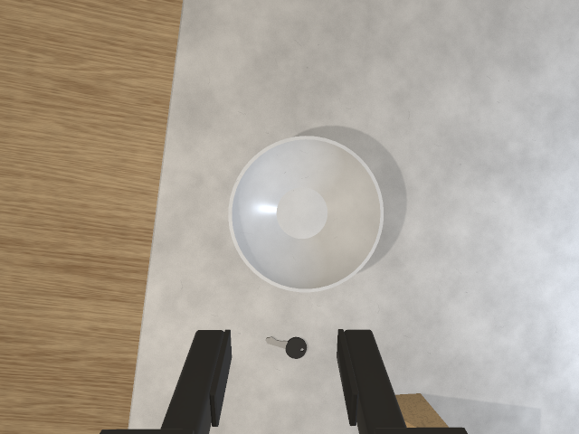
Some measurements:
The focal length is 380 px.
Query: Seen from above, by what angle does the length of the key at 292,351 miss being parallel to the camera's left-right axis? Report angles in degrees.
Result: 28 deg
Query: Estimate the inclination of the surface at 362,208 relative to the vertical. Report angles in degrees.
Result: 48 deg
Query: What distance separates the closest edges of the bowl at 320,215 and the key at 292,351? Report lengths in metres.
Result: 0.07 meters
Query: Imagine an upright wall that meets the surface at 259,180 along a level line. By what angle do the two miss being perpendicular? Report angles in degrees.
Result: 41 deg
